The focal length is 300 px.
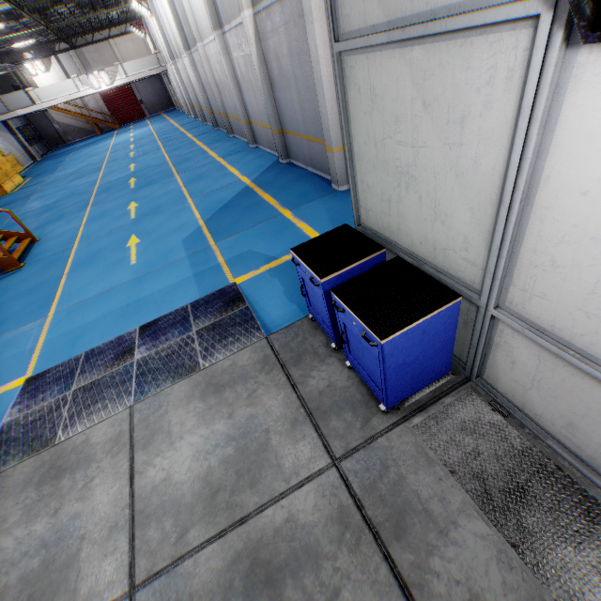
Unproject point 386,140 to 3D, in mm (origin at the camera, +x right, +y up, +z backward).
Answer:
(795, 1482, -2781)

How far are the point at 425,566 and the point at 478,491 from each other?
715 millimetres

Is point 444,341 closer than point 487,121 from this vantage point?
No

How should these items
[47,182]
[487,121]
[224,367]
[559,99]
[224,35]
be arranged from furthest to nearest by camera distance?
[47,182] > [224,35] > [224,367] > [487,121] > [559,99]

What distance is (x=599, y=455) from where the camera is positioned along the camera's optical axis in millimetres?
2240

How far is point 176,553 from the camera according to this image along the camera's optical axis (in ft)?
8.71

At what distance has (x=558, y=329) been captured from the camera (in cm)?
208

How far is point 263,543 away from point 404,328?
2.18 metres

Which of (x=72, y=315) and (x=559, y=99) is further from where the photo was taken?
(x=72, y=315)

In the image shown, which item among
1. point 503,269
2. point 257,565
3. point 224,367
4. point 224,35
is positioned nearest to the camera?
point 503,269

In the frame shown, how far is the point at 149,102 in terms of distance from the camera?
39469mm

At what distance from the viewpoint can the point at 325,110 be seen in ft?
22.7

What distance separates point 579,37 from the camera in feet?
4.00

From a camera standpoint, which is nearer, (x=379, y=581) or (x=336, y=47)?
(x=379, y=581)

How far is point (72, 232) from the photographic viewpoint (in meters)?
10.8

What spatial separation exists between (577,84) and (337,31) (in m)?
2.14

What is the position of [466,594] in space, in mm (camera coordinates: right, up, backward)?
(1146, -2036, -2078)

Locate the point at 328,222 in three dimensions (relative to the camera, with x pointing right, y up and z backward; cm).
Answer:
(64, 181, -694)

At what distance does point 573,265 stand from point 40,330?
851 cm

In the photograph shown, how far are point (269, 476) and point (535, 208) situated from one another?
3.08m

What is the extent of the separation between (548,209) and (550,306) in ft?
2.23

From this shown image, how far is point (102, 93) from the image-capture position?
122ft

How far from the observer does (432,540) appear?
233cm
